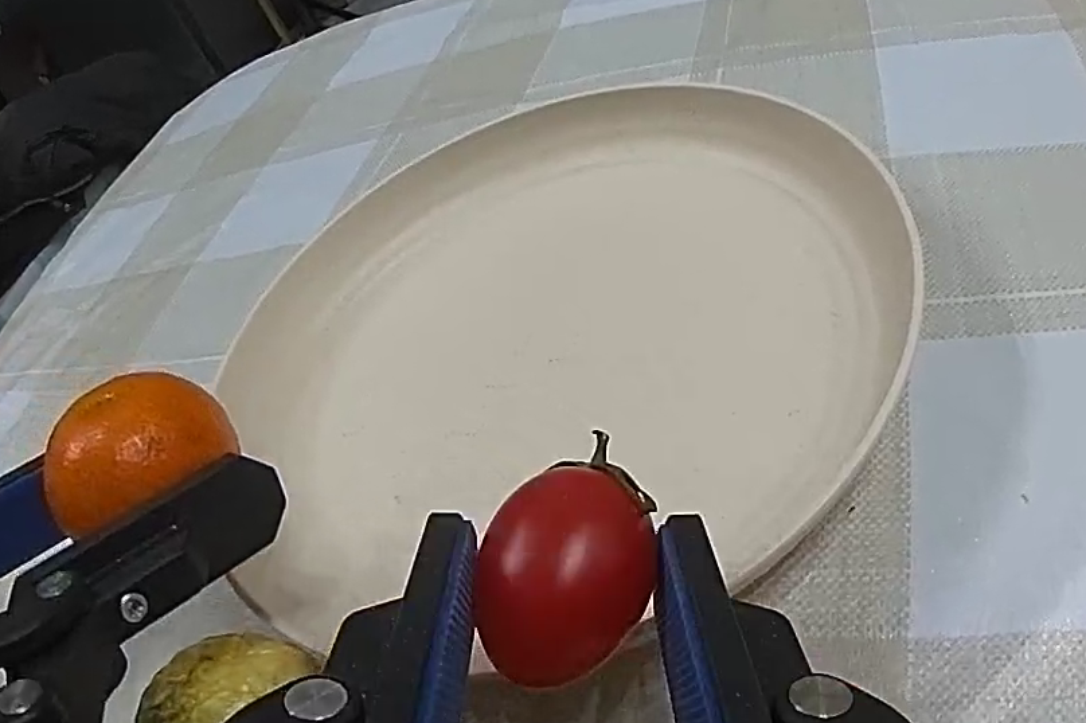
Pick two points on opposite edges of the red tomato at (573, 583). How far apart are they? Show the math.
Actual span ≈ 2.7 cm
Edges: (509, 494), (619, 645)
Apparent span = √((619 - 509)² + (645 - 494)²) = 187 px
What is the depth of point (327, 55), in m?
0.499
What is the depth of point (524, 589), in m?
0.108
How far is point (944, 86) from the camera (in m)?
0.252
